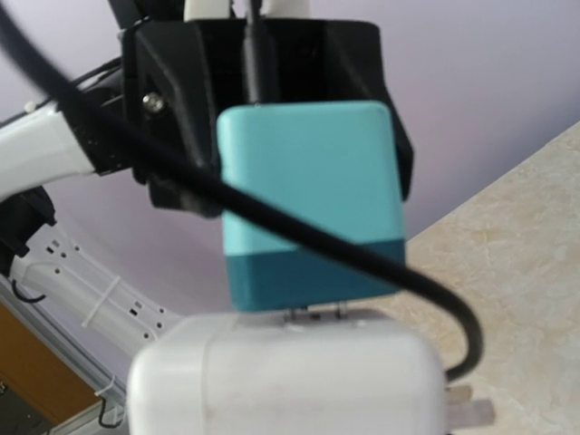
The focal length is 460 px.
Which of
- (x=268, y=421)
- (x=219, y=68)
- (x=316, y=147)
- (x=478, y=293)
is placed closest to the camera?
(x=268, y=421)

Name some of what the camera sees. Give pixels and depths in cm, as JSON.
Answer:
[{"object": "white socket", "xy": [290, 372], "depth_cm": 7.5}]

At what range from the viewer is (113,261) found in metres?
0.67

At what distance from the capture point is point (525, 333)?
42.4 cm

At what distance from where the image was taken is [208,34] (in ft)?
0.50

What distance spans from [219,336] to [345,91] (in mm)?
93

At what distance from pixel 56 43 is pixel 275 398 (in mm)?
619

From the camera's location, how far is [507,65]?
0.63m

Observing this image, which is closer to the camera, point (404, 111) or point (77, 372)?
point (404, 111)

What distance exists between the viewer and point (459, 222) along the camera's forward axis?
0.63 m

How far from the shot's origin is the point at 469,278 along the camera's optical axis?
533mm

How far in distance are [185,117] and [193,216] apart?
1.830 ft

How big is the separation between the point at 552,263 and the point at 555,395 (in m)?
0.17

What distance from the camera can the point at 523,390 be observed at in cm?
37.8

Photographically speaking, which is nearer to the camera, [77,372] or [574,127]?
[574,127]

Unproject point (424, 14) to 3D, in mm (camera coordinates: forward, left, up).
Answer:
(593, -192, 280)

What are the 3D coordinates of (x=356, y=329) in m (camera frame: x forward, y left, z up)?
(0.086, -0.013, -0.021)

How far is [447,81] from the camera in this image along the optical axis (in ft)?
2.07
